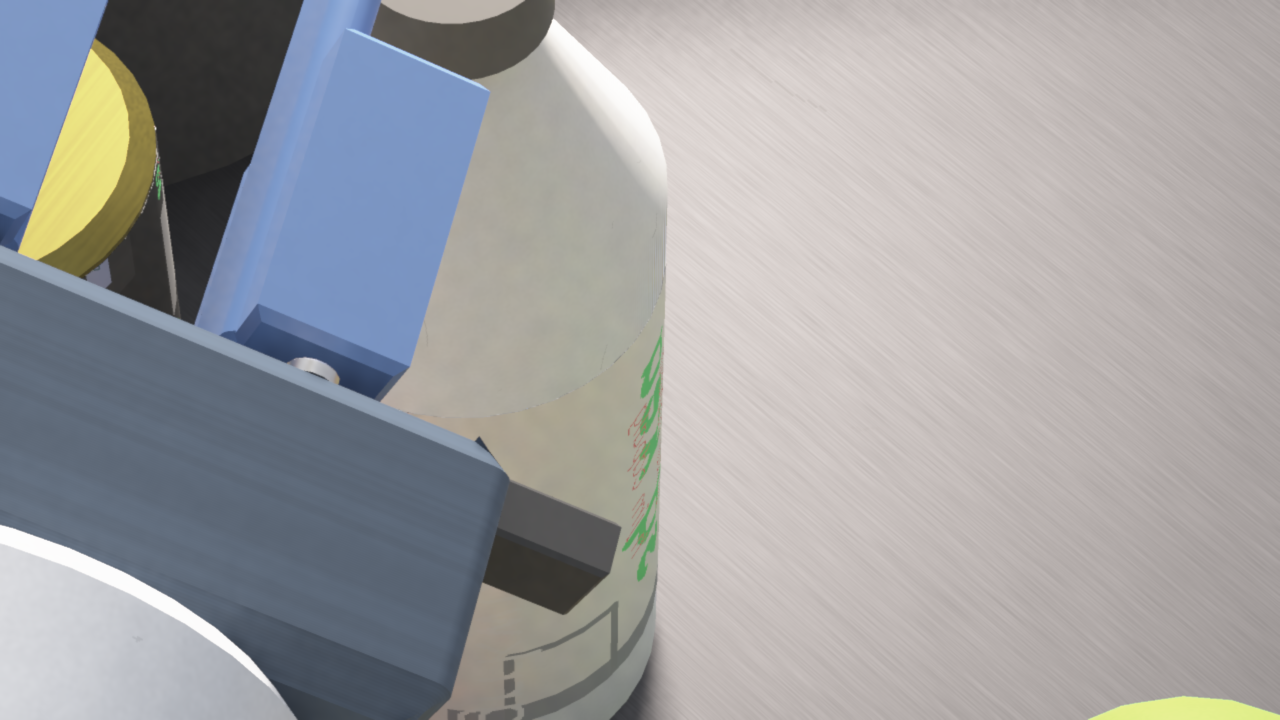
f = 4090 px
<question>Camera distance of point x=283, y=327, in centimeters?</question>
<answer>36.5</answer>
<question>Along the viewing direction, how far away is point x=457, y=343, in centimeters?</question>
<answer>62.7</answer>
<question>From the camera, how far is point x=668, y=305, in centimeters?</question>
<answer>79.3</answer>
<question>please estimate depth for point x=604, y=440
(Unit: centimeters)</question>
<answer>66.4</answer>
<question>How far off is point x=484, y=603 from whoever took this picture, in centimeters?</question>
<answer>68.7</answer>
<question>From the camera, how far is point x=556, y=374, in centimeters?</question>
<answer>64.0</answer>
